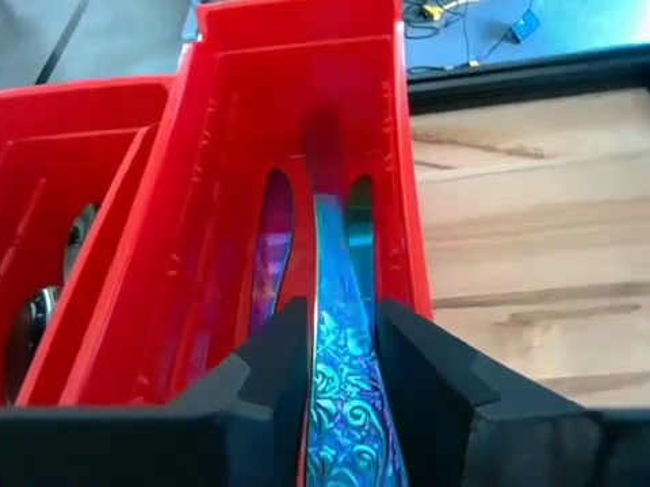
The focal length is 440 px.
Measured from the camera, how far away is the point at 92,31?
8.073ft

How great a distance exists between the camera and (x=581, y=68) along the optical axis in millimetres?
294

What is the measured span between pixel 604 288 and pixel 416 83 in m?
0.172

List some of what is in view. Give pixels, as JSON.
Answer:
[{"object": "blue-purple knife", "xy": [340, 340]}]

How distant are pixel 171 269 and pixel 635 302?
21.7 cm

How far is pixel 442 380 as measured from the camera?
0.223 feet

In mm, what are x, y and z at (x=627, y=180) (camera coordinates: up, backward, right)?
(36, -261, 174)

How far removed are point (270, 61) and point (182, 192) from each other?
0.344 ft

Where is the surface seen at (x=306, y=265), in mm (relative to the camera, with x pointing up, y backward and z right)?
(-12, -244, -10)

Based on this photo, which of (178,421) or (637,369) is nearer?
(178,421)

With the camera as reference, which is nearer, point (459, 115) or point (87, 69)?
point (459, 115)

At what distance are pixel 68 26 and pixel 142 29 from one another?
1.724 ft

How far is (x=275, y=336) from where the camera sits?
8.1cm

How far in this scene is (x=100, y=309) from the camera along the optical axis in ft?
0.431

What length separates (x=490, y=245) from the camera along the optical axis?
246mm

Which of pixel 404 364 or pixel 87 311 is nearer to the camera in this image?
pixel 404 364

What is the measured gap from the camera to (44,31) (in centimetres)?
252.2

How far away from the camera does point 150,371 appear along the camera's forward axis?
0.150 meters
